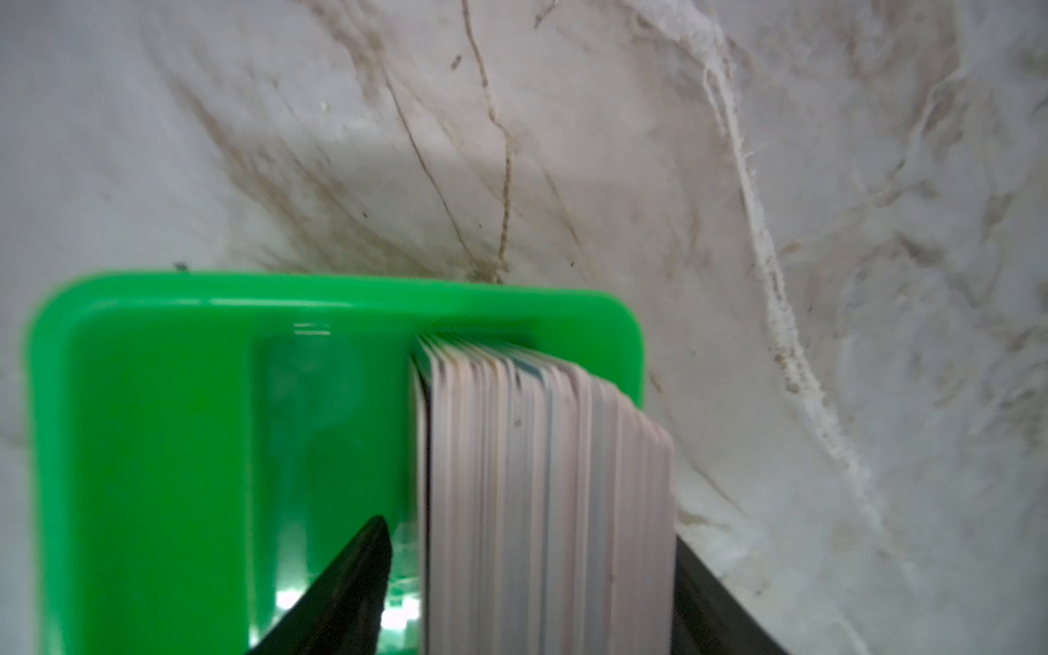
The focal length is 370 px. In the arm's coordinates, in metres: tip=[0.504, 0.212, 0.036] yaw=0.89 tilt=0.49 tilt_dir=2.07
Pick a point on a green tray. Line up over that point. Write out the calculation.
Green tray: pixel (220, 392)
Where the gripper would land: (509, 507)
Gap right in the image ≈ -0.072 m
Gap up in the image ≈ 0.035 m
Image right, in the arm's axes = (cos(yaw), sin(yaw)) = (cos(0.89), sin(0.89)) = (0.629, 0.777)
Image up, in the arm's axes = (-sin(yaw), cos(yaw)) = (-0.777, 0.629)
Move = gap right × image right + gap up × image up = -0.072 × (0.629, 0.777) + 0.035 × (-0.777, 0.629) = (-0.072, -0.034) m
New position = tip + move = (0.504, 0.212) + (-0.072, -0.034) = (0.432, 0.178) m
Length of the move = √((-0.072)² + (-0.034)²) = 0.080 m
Lined up to begin with (within 0.02 m)? 0.080 ≥ 0.02, so no
